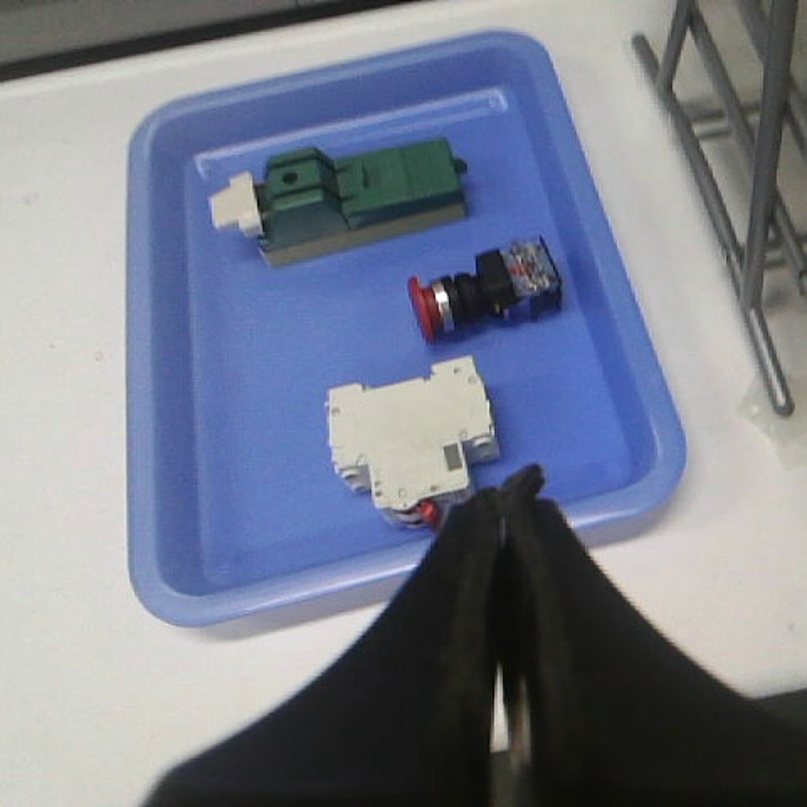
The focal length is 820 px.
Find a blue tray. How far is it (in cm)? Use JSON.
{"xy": [247, 525], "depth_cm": 40.7}
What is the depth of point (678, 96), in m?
0.498
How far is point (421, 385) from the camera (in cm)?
39.2
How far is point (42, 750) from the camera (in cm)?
37.4
